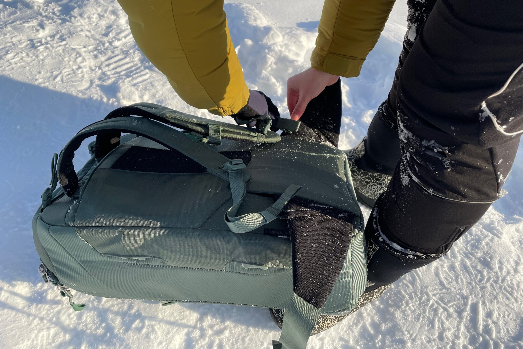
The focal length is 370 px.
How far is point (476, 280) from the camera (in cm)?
66.7
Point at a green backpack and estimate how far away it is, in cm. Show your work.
Location: (205, 218)
Edges: (43, 195), (362, 239)
Size in the image = sqrt((362 - 43)^2 + (239 - 195)^2) = 322 px
Actual size ≈ 45.1 cm
Distance from the camera = focal length * actual size / size in the image = 370 * 45.1 / 322 = 51.8 cm
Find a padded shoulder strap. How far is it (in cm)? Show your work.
Location: (186, 124)
Edges: (105, 118), (278, 135)
Size in the image = sqrt((278 - 105)^2 + (135 - 118)^2) = 174 px
Actual size ≈ 26.5 cm
Distance from the camera = focal length * actual size / size in the image = 370 * 26.5 / 174 = 56.4 cm
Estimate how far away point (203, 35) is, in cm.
46.7
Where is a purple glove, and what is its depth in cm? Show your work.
Location: (256, 109)
Edges: (234, 119), (272, 101)
Size in the image = sqrt((272 - 234)^2 + (119 - 101)^2) = 42 px
Actual size ≈ 7.6 cm
Distance from the camera = focal length * actual size / size in the image = 370 * 7.6 / 42 = 67.0 cm
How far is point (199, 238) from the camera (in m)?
0.483
